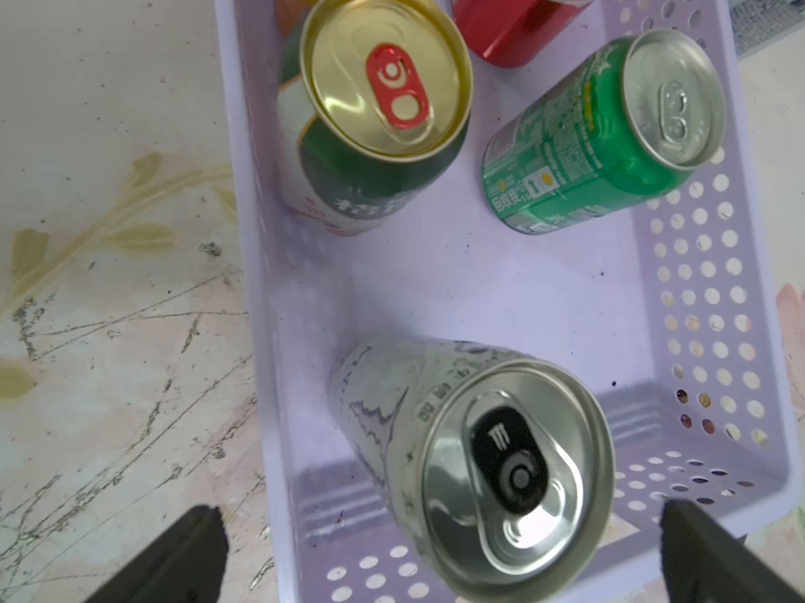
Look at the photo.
Q1. To center the dark green gold-topped can at [387, 67] on the gripper's axis, what sideways and vertical motion is required? Roughly is fine.
A1. Left 2 centimeters / up 8 centimeters.

Q2. Would the gripper have to move left or right to meet the slim silver can at [502, 473]?
A2. Right.

Q3. Checking: how far is the slim silver can at [502, 473] from my camera right now? Roughly is fine.
A3. ~11 centimeters.

Q4. Looking down the gripper's axis, how far ahead of the tips is the dark green gold-topped can at [387, 67]? Roughly is fine.
A4. ~9 centimeters.

